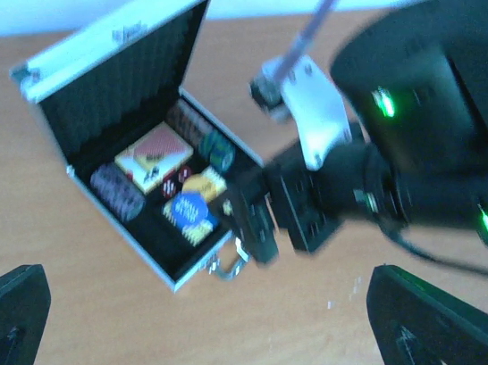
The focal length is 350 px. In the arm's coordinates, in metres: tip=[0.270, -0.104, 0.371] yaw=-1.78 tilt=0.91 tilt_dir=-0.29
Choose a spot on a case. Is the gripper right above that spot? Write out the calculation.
Case: pixel (105, 87)
Going straight down, the gripper lands at: (177, 326)
Gap right in the image: about -0.088 m
Gap up in the image: about 0.228 m
Image right, in the arm's axes = (cos(yaw), sin(yaw)) = (cos(-1.78), sin(-1.78)) = (-0.208, -0.978)
Image up, in the arm's axes = (-sin(yaw), cos(yaw)) = (0.978, -0.208)
Move = gap right * image right + gap up * image up = -0.088 * (-0.208, -0.978) + 0.228 * (0.978, -0.208) = (0.241, 0.039) m
New position = tip + move = (0.270, -0.104) + (0.241, 0.039) = (0.511, -0.065) m
Distance to move = sqrt(0.241^2 + 0.039^2) = 0.244 m
Lined up (within 0.02 m)? 0.244 >= 0.02, so no
